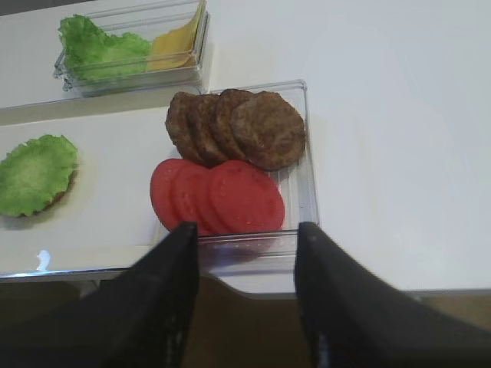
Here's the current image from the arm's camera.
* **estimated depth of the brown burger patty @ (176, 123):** 38 cm
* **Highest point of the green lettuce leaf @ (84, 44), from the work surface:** 10 cm
